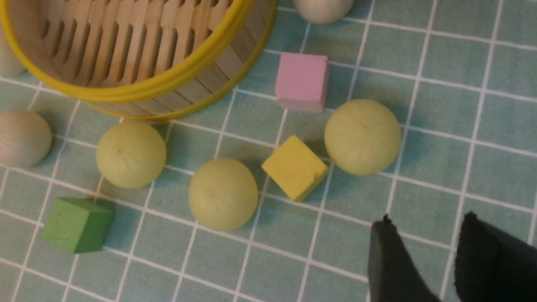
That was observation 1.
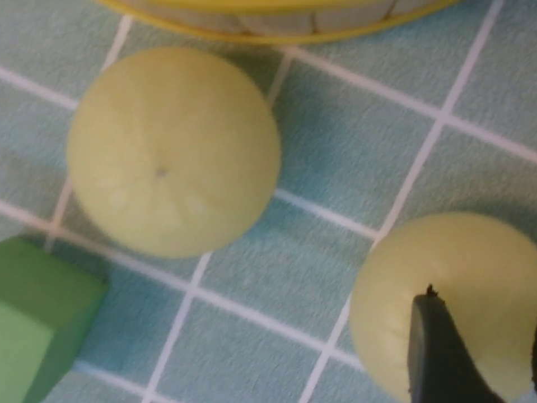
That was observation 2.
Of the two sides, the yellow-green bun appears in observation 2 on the left.
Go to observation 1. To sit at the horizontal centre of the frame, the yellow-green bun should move left.
